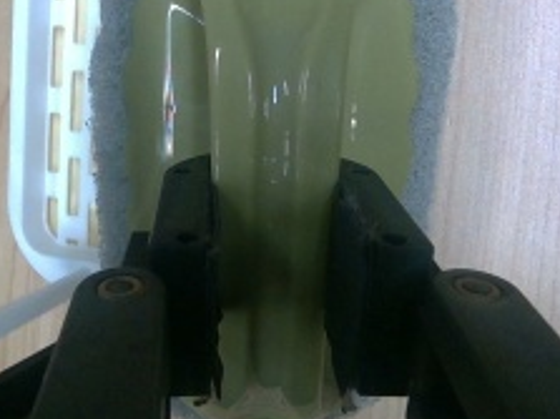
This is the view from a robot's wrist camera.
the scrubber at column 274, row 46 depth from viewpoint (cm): 9.1
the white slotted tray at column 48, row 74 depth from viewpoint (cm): 19.2
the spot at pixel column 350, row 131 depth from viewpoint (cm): 11.0
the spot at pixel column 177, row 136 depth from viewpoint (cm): 10.9
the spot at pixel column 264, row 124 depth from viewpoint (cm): 9.2
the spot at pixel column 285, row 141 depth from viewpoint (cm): 9.2
